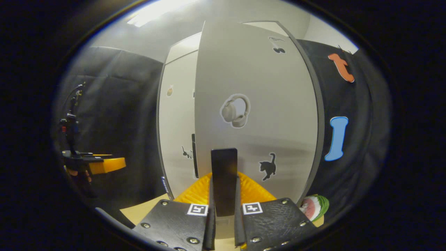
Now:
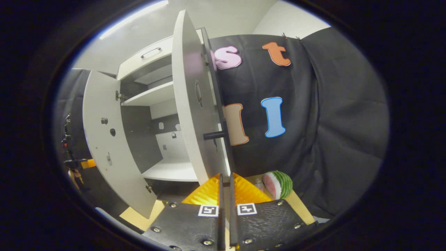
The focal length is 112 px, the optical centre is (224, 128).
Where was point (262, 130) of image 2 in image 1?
[324, 152]
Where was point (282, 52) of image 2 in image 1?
[345, 66]
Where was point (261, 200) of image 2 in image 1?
on the gripper
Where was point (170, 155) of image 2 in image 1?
hidden
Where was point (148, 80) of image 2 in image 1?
hidden
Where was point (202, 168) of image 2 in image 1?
moved
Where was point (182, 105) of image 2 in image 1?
moved
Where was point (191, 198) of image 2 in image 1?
on the gripper
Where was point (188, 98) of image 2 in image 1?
moved
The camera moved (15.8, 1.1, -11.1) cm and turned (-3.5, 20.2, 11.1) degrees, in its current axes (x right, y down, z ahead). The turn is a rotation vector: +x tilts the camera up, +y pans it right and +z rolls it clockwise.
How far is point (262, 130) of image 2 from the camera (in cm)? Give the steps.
Same point in image 1: (324, 152)
Lens distortion: too large to triangulate
Depth by eye ≈ 76.0 cm
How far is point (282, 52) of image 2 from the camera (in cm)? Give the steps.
Same point in image 1: (345, 66)
Lens distortion: too large to triangulate
Depth by eye ≈ 58.0 cm
